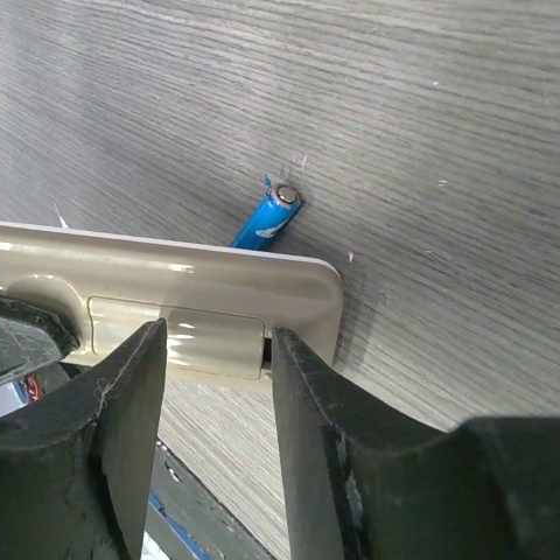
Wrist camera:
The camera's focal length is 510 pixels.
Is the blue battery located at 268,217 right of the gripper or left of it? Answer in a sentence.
Horizontally, the blue battery located at 268,217 is offset from the gripper to the right.

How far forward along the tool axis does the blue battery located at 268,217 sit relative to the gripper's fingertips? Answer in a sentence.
The axial distance from the jaws to the blue battery located at 268,217 is 1.4 in.

